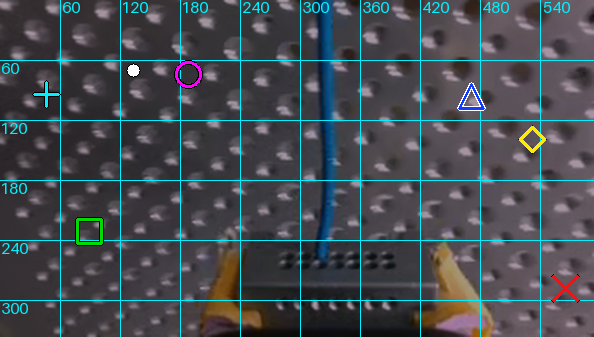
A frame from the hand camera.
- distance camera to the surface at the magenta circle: 218 millimetres
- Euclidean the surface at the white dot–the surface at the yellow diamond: 154 millimetres
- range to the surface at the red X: 231 millimetres
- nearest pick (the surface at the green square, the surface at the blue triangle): The surface at the blue triangle
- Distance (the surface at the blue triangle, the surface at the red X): 99 millimetres
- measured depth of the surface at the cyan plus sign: 236 millimetres
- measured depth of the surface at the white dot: 222 millimetres
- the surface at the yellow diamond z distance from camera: 201 millimetres
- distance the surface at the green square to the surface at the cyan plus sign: 70 millimetres
